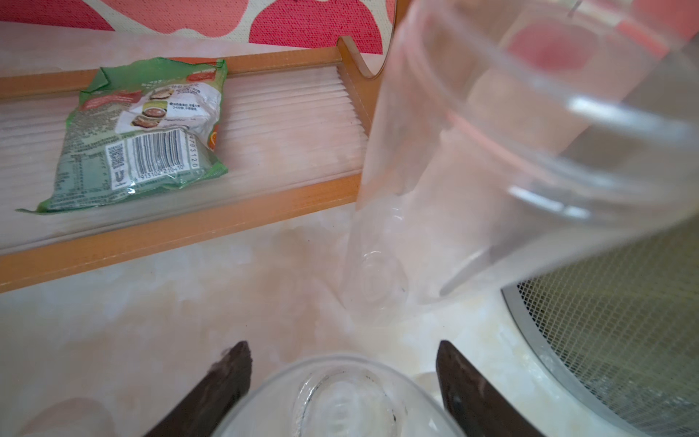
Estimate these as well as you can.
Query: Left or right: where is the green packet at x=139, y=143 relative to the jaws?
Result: Left.
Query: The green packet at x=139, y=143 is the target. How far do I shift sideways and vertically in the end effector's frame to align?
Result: 14 centimeters to the left; 5 centimeters up.
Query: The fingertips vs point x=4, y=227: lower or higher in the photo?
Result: Lower.
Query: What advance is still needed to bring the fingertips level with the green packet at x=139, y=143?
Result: Approx. 11 centimeters.
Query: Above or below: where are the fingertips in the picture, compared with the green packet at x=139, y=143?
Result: Below.
